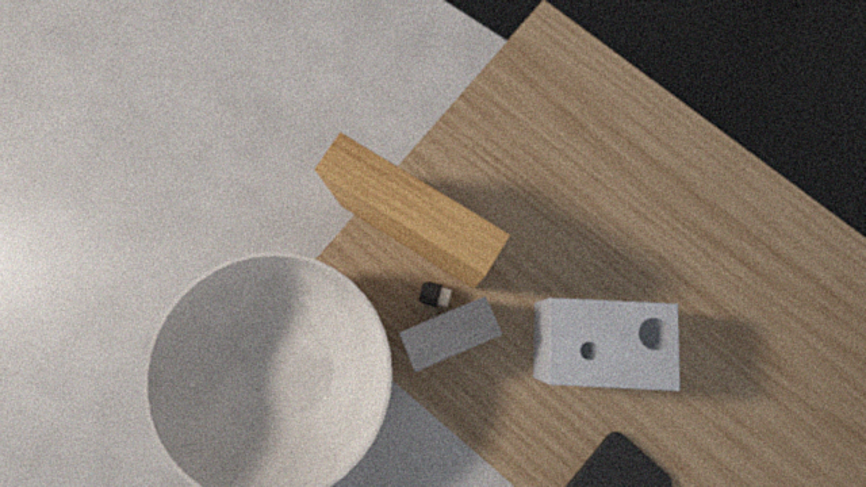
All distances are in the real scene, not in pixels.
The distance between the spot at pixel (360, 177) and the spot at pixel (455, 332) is 144mm.
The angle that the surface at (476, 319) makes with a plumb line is 90 deg.
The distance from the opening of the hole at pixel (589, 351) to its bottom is 20mm.
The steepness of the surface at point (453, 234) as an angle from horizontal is 0 deg.
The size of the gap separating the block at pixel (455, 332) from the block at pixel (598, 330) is 37mm.
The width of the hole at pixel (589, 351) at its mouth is 15mm.
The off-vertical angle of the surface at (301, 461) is 40 deg.
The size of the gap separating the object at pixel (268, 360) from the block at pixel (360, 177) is 53mm.
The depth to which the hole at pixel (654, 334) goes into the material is 25mm.
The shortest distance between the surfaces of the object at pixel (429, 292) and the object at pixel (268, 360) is 50mm.
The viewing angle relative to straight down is 9 deg.
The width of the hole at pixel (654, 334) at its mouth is 26mm.
